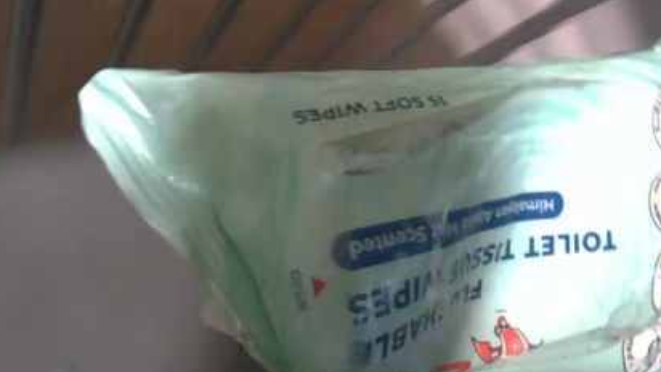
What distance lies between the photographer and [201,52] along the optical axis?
253mm

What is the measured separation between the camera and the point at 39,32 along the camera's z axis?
0.662 feet

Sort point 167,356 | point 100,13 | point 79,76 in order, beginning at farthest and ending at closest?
point 167,356, point 79,76, point 100,13

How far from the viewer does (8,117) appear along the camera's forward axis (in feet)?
0.810

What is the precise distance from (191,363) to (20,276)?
10.0 centimetres

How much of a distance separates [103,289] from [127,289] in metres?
0.012

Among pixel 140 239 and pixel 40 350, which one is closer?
pixel 40 350

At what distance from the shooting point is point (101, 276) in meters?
0.282

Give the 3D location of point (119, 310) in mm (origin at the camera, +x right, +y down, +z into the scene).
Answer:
(-114, 67, 281)

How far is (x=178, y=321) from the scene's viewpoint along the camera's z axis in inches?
11.69

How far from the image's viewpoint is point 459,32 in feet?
0.855

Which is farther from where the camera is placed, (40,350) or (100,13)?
(40,350)

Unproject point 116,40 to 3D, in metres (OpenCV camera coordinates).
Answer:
(-0.090, -0.061, 0.223)

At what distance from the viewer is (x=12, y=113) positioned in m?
0.243

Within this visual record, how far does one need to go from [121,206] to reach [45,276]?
5.4 centimetres

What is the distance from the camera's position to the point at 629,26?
220mm

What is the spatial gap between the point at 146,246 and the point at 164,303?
1.36 inches

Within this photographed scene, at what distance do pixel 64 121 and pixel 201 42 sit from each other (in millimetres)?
87

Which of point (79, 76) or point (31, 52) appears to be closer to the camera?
point (31, 52)

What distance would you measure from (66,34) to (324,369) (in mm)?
191

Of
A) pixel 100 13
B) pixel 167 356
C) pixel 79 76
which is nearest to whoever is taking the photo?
pixel 100 13

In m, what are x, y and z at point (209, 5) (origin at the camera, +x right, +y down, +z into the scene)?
(-0.051, -0.076, 0.223)

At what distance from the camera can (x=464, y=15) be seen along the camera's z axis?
0.839 ft
